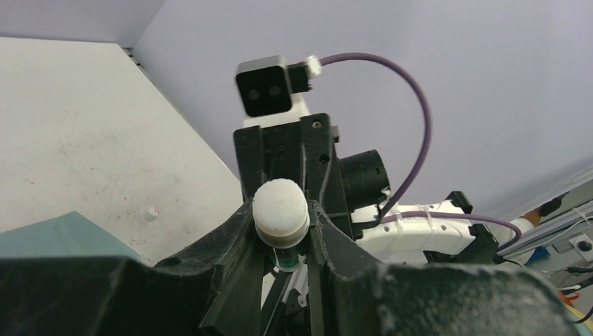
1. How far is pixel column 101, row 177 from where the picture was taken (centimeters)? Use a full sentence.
The distance from the camera to pixel column 101, row 177 is 52.4 cm.
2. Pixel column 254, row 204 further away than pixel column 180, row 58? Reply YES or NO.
NO
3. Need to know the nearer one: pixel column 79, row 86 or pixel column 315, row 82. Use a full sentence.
Between pixel column 79, row 86 and pixel column 315, row 82, the lens is nearest to pixel column 79, row 86.
